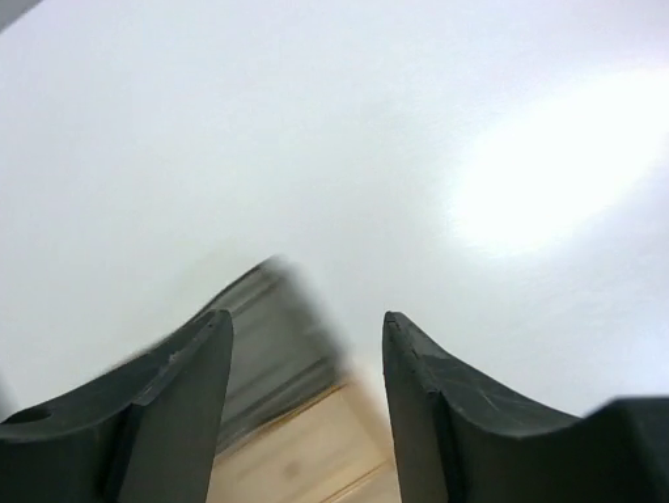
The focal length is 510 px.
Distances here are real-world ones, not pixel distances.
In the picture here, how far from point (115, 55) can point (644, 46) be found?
360 mm

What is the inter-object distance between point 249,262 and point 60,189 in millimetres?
155

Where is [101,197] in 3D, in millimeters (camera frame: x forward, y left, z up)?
(371, 171, 40)

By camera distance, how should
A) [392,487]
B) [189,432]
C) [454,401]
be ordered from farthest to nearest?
[392,487] > [189,432] > [454,401]

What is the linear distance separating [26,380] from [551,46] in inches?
17.27

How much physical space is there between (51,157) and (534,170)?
1.129ft

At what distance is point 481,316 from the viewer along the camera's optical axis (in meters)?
0.335

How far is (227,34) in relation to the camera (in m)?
0.364

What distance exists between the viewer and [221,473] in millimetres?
350

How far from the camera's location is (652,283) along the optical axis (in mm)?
323

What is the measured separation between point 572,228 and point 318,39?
211 millimetres

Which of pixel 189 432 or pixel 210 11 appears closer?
pixel 189 432

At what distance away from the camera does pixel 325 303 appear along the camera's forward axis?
34.8 cm

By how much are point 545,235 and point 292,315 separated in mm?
174

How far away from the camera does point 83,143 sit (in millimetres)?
375

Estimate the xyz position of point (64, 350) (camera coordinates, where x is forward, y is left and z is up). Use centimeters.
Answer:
(37.0, 20.0, -7.3)

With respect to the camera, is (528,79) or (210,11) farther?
(210,11)

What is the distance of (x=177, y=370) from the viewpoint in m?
0.098

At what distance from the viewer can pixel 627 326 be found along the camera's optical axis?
0.324 m

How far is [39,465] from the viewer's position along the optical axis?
0.168 feet

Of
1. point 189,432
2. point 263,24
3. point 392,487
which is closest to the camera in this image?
point 189,432

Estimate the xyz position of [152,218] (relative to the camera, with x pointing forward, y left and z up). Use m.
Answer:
(0.366, 0.131, 0.024)

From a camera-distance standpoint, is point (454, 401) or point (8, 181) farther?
point (8, 181)
